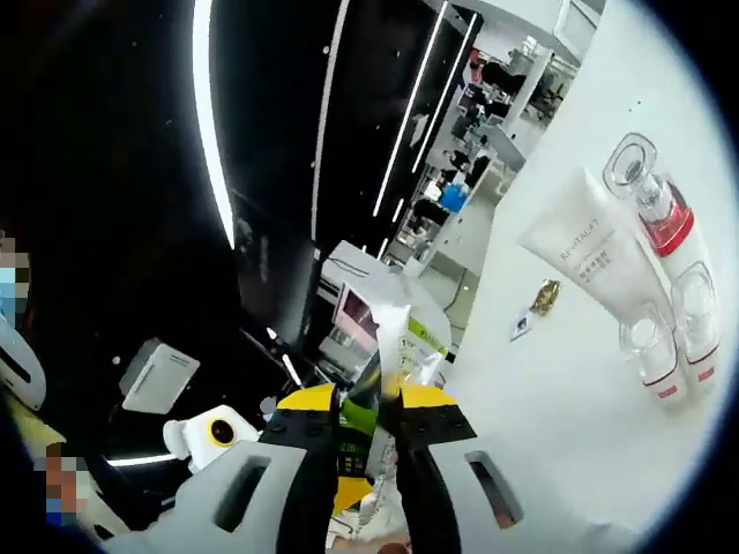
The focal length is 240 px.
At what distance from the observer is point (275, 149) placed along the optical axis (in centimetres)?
234.4

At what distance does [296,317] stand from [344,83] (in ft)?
10.476

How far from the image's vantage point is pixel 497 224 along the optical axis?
87.9 centimetres

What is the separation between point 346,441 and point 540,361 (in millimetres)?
308

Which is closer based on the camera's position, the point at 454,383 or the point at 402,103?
the point at 454,383

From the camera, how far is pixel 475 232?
8.191ft

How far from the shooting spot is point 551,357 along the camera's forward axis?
0.247 m

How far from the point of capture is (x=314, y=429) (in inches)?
2.73

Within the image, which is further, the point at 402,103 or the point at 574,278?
the point at 402,103

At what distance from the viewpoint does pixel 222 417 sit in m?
0.161

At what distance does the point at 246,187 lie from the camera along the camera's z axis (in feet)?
7.634

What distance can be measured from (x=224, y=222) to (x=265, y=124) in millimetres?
1117

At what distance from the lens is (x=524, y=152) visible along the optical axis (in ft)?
5.020

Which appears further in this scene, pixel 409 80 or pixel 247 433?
pixel 409 80

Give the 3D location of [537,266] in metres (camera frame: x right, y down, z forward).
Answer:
(0.353, -0.023, 0.413)

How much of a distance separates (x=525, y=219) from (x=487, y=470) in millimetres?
718

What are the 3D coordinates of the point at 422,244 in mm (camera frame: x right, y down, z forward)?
(1019, -606, 4337)
